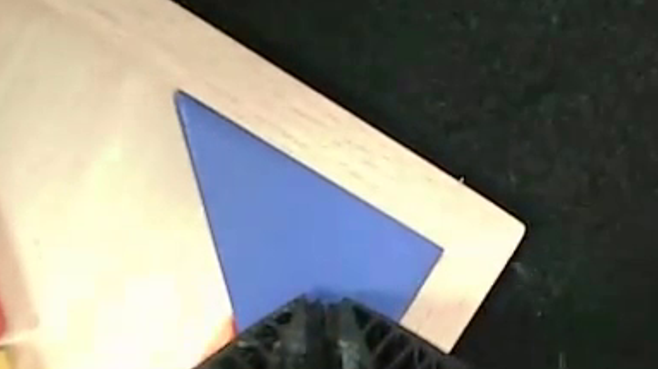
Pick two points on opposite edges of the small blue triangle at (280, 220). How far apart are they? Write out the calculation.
True size ≈ 2.6 cm
Edge pixels: (232, 301), (311, 170)
Apparent size = √((311 − 232)² + (301 − 170)²) = 153 px
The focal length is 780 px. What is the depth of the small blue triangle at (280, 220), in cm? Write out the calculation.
Depth = focal length × true size ÷ apparent size = 780 × 2.6 ÷ 153 = 13.3 cm
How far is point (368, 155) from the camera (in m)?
0.129
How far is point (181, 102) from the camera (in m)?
0.126
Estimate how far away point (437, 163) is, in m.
0.133
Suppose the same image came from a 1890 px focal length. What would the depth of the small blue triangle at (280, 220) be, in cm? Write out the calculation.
Depth = focal length × true size ÷ apparent size = 1890 × 2.6 ÷ 153 = 32.1 cm
